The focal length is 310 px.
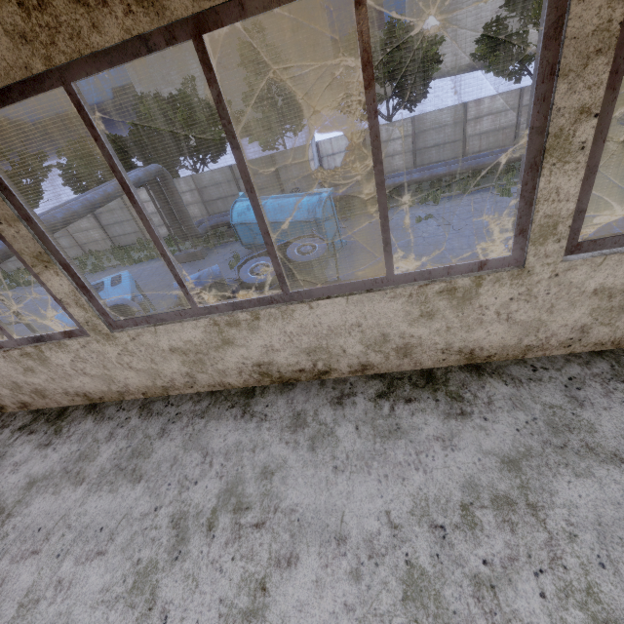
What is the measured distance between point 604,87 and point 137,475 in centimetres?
354

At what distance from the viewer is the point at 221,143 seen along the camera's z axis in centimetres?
2322

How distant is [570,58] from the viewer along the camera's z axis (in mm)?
1311

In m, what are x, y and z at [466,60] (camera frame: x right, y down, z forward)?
(34.24, -55.62, 69.12)

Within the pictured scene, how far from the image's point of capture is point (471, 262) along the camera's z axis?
76.1 inches

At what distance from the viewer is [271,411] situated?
8.24 ft

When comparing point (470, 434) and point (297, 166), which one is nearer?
point (470, 434)

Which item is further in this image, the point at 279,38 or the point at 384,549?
the point at 279,38

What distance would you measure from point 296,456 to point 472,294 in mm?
1606

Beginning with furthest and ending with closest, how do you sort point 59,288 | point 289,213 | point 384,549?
1. point 289,213
2. point 59,288
3. point 384,549

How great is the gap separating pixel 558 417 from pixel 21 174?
36.3 m

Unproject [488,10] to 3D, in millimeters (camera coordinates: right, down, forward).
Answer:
(35272, -60147, 62188)

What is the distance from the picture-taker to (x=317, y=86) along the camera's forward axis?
257 ft

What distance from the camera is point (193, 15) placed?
4.38 feet

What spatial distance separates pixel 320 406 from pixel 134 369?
1688 millimetres

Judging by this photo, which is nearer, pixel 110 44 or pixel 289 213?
pixel 110 44

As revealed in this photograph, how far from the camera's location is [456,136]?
61.2 ft

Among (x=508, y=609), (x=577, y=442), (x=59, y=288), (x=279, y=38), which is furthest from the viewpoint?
(x=279, y=38)

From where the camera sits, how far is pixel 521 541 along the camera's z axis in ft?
4.99

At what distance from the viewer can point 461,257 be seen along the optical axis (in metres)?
12.0

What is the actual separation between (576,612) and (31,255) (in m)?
3.52

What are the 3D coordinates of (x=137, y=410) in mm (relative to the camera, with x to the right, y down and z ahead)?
(-1612, 917, 2891)

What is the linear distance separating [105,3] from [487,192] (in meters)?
18.7
